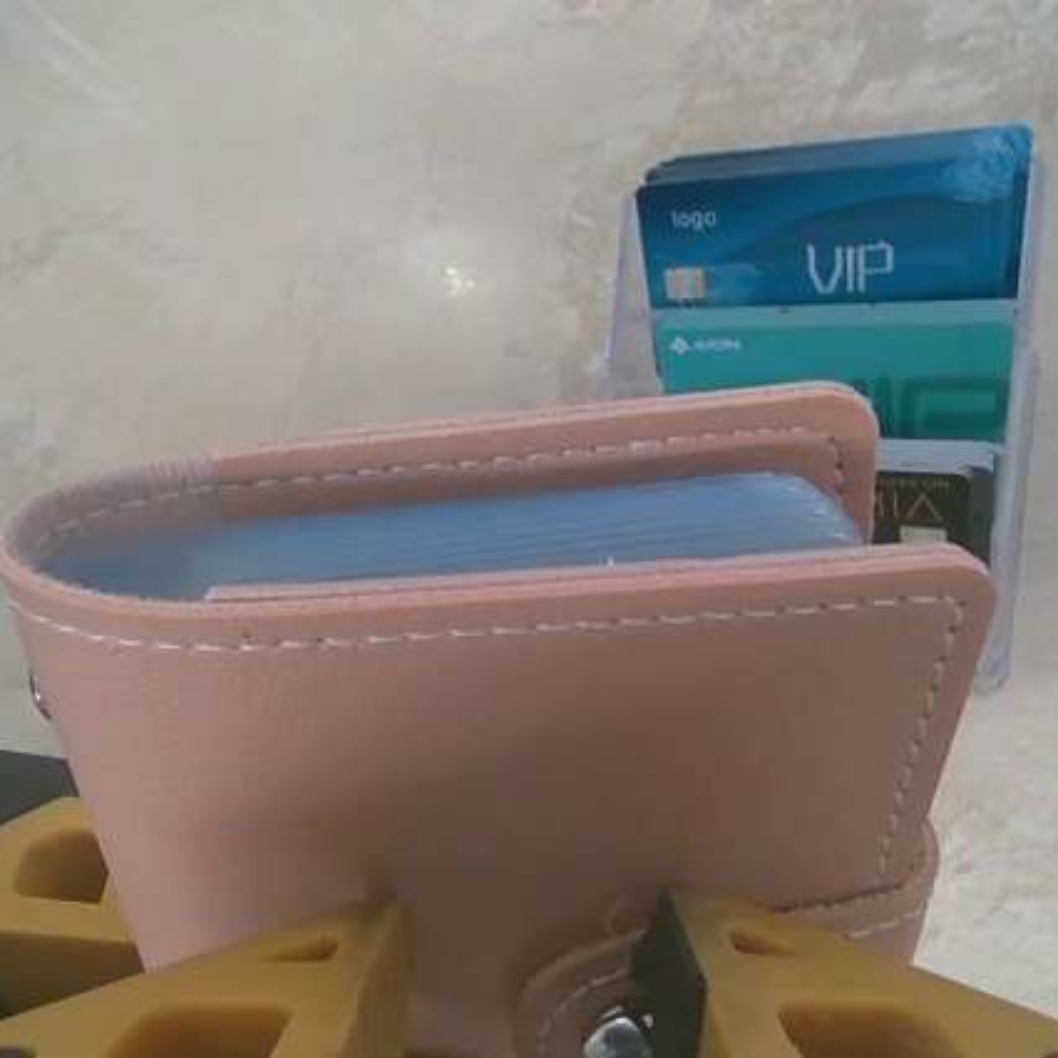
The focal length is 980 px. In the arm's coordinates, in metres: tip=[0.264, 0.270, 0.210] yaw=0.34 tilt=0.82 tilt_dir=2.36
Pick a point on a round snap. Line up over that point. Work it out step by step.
Round snap: at (612, 1046)
Spot straight below the gripper: (537, 942)
Gap right in the image ≈ 0.004 m
Gap up in the image ≈ -0.010 m
Image right, in the arm's axes = (cos(yaw), sin(yaw)) = (cos(0.34), sin(0.34)) = (0.943, 0.333)
Image up, in the arm's axes = (-sin(yaw), cos(yaw)) = (-0.333, 0.943)
Move = gap right * image right + gap up * image up = 0.004 * (0.943, 0.333) + (-0.010) * (-0.333, 0.943) = (0.007, -0.008) m
New position = tip + move = (0.264, 0.270) + (0.007, -0.008) = (0.271, 0.262) m
Length of the move = sqrt(0.007^2 + (-0.008)^2) = 0.011 m
Lined up already (within 0.02 m)? 0.011 < 0.02, so yes
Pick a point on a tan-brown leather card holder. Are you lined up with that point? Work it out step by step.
Tan-brown leather card holder: at (490, 748)
Spot straight below the gripper: (537, 942)
Gap right in the image ≈ 0.007 m (measured parallel to the ground, though from here the point appears left of the landing spot)
Gap up in the image ≈ 0.017 m
Image right, in the arm's axes = (cos(yaw), sin(yaw)) = (cos(0.34), sin(0.34)) = (0.943, 0.333)
Image up, in the arm's axes = (-sin(yaw), cos(yaw)) = (-0.333, 0.943)
Move = gap right * image right + gap up * image up = 0.007 * (0.943, 0.333) + 0.017 * (-0.333, 0.943) = (0.001, 0.018) m
New position = tip + move = (0.264, 0.270) + (0.001, 0.018) = (0.265, 0.288) m
Length of the move = sqrt(0.001^2 + 0.018^2) = 0.018 m
Lined up (within 0.02 m)? 0.018 < 0.02, so yes
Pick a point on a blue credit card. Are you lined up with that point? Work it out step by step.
Blue credit card: at (835, 237)
Spot straight below the gripper: (537, 942)
Gap right in the image ≈ 0.019 m
Gap up in the image ≈ 0.155 m
Image right, in the arm's axes = (cos(yaw), sin(yaw)) = (cos(0.34), sin(0.34)) = (0.943, 0.333)
Image up, in the arm's axes = (-sin(yaw), cos(yaw)) = (-0.333, 0.943)
Move = gap right * image right + gap up * image up = 0.019 * (0.943, 0.333) + 0.155 * (-0.333, 0.943) = (-0.034, 0.152) m
New position = tip + move = (0.264, 0.270) + (-0.034, 0.152) = (0.230, 0.422) m
Length of the move = sqrt((-0.034)^2 + 0.152^2) = 0.156 m
Lined up (within 0.02 m)? 0.156 >= 0.02, so no
